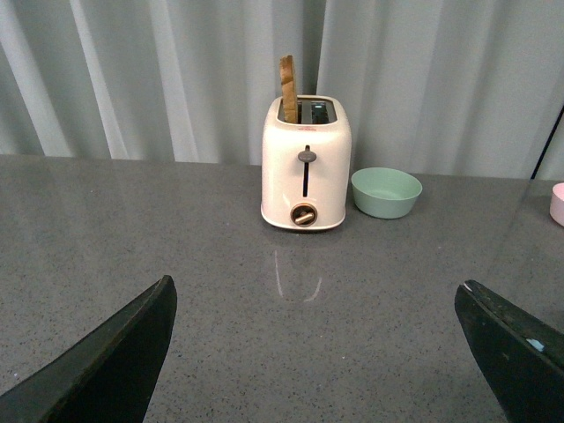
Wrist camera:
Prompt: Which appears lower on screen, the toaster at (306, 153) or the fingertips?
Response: the fingertips

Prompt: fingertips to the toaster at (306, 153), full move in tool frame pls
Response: right by 2.4 cm, down by 8.9 cm and forward by 36.1 cm

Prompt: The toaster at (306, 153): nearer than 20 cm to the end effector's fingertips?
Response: no

